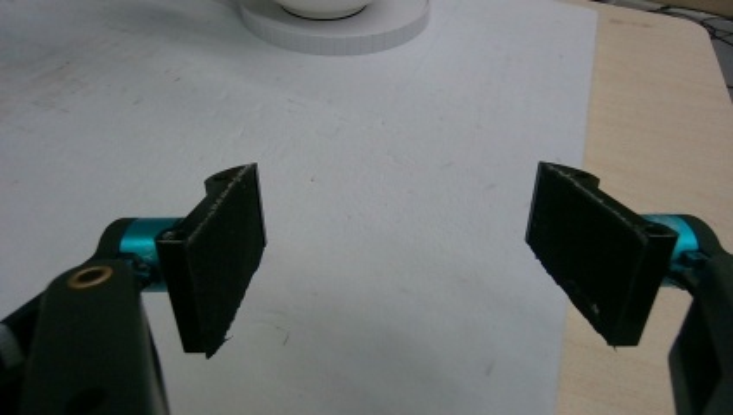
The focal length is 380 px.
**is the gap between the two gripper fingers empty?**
yes, there's nothing being held between them.

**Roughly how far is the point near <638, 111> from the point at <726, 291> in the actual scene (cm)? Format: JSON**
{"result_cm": 28.0}

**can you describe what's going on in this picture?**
an open gripper with two black fingers is hovering over a table partly covered by a white sheet. at the top there's a round pale base with the bottom of something white resting on it, and bare light wood shows on the right.

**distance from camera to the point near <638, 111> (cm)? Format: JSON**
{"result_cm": 28.7}

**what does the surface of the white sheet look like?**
it's mostly plain, with some faint smudges and small dark marks.

